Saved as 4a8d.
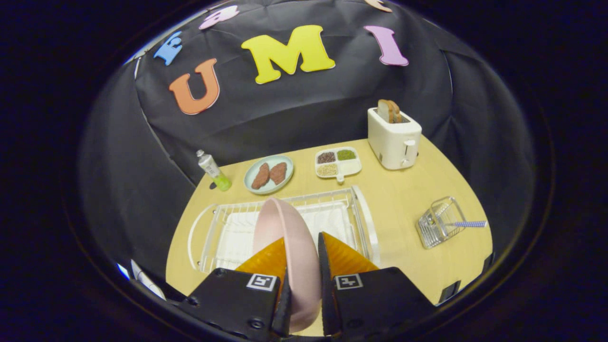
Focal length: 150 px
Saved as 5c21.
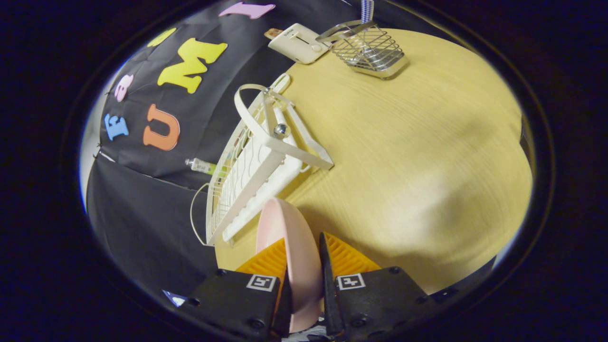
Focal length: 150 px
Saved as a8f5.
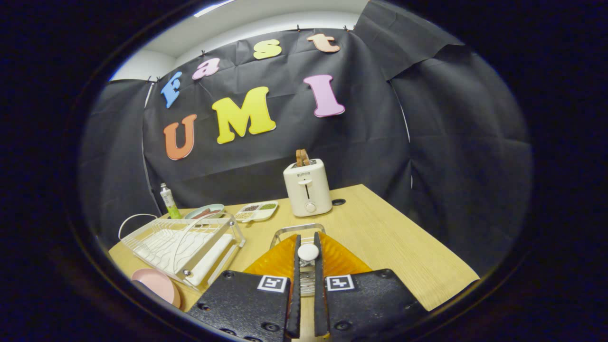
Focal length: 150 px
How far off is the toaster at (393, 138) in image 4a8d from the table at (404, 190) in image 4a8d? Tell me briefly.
About 17.7 centimeters, straight-line.

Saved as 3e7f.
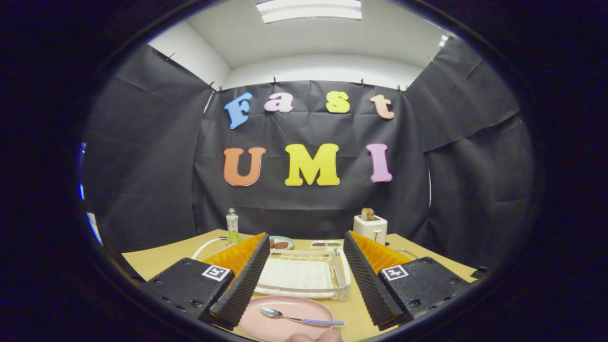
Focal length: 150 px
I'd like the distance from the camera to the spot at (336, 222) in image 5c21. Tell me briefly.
Roughly 15.2 centimeters.

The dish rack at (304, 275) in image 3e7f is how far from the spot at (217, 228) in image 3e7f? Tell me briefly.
Roughly 81.2 centimeters.

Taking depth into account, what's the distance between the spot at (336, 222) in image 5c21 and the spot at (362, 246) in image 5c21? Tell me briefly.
About 4.3 centimeters, straight-line.

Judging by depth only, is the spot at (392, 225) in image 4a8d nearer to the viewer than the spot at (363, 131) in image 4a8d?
Yep.

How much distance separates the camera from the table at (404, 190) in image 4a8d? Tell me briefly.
Estimated at 38.8 centimeters.

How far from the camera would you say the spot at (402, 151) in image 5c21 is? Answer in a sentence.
I'd estimate 11.6 centimeters.

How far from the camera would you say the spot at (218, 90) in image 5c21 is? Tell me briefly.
Roughly 54.0 centimeters.

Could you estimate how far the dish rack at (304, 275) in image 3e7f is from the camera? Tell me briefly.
About 36.6 centimeters.

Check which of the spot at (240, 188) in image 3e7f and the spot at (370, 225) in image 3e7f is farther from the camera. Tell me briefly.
the spot at (240, 188) in image 3e7f

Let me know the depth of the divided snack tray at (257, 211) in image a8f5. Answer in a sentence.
The divided snack tray at (257, 211) in image a8f5 sits about 53.2 centimeters away.

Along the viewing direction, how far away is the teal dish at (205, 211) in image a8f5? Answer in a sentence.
It's about 57.6 centimeters away.

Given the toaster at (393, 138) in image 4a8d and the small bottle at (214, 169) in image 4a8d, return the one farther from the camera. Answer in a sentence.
The farther one is the small bottle.

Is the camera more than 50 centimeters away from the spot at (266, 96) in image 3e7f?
Yep.

